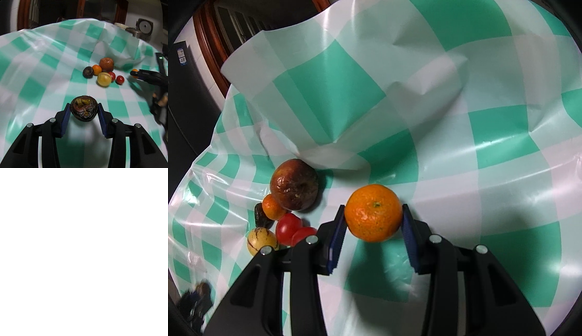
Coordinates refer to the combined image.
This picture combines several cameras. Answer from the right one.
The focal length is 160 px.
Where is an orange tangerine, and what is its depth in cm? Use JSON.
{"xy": [374, 212], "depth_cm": 9.6}
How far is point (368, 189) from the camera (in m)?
0.108
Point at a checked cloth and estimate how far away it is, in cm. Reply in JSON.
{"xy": [333, 85], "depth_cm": 8.2}
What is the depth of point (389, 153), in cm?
15.9
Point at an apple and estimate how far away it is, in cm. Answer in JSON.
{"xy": [294, 184], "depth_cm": 16.4}
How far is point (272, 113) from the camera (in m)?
0.087
